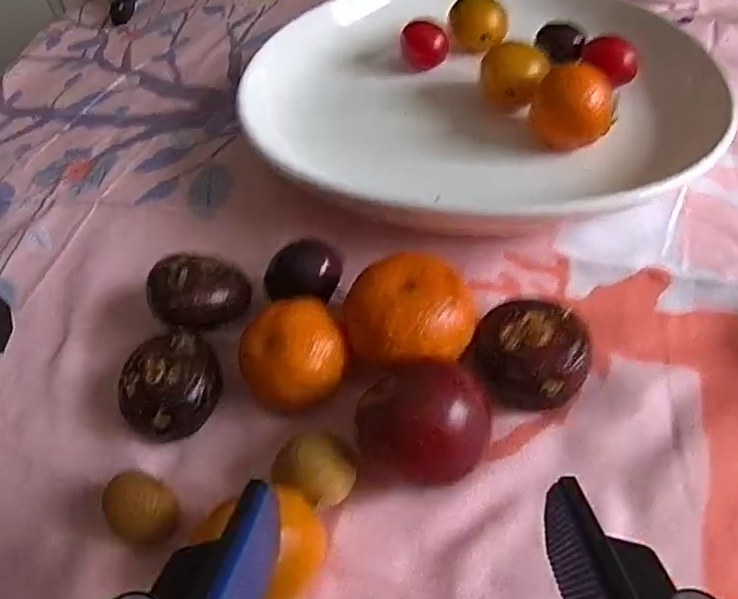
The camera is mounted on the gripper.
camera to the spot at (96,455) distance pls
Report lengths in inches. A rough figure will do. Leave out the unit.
8
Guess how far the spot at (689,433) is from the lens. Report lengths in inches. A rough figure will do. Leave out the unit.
7
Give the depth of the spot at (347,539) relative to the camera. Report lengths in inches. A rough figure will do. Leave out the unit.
7
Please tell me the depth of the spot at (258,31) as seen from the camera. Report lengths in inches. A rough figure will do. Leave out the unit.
17
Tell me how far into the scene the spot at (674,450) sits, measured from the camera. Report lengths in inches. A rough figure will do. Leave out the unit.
7
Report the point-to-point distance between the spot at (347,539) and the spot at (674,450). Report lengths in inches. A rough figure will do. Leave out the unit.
4
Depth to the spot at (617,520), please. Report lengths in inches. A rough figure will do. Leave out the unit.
6
